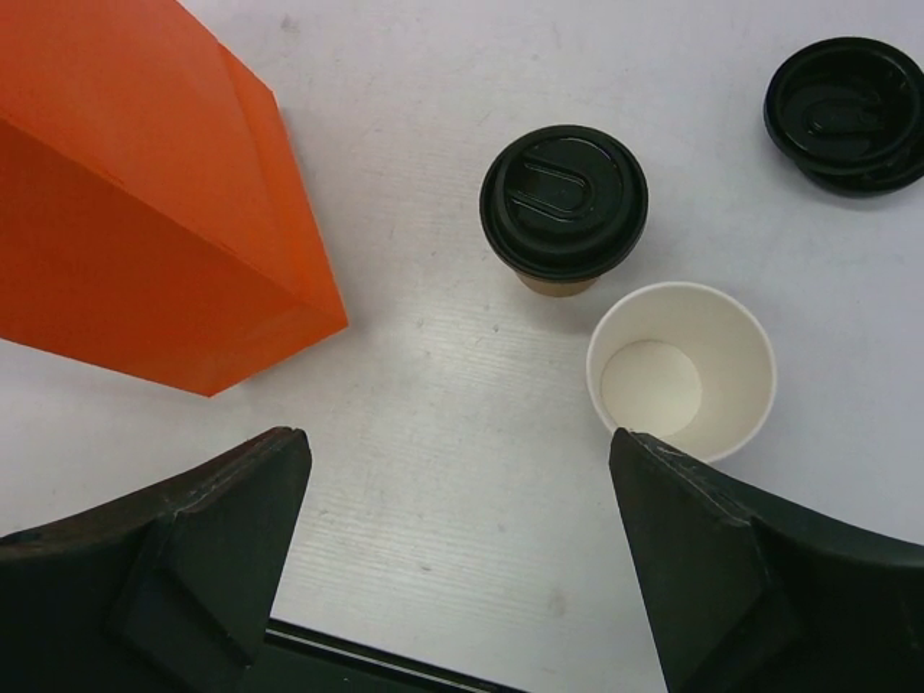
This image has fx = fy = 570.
Lining my fingers up with the lid @ <566, 191> takes a sideways move of 6 centimetres to the right.
To line the gripper up with the orange bag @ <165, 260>, it needs to move 13 centimetres to the left.
The orange bag has a depth from the camera of 25 centimetres.
The distance between the lens and the lid @ <566, 191> is 29 centimetres.
